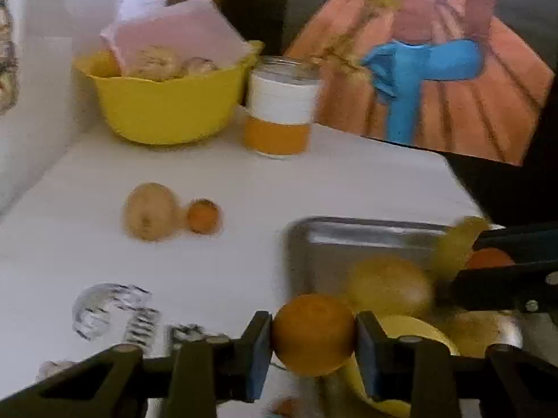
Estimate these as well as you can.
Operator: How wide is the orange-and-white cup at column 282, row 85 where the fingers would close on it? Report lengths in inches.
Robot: Somewhere near 3.0 inches.
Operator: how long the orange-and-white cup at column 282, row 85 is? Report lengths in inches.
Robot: It's 4.5 inches long.
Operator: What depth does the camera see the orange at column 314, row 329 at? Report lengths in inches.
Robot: Its depth is about 5.6 inches.
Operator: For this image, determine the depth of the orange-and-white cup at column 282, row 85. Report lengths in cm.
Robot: It's roughly 43.7 centimeters from the lens.
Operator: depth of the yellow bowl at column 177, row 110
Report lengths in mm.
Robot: Its depth is about 410 millimeters.
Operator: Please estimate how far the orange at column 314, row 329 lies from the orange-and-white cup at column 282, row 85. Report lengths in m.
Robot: Around 0.347 meters.
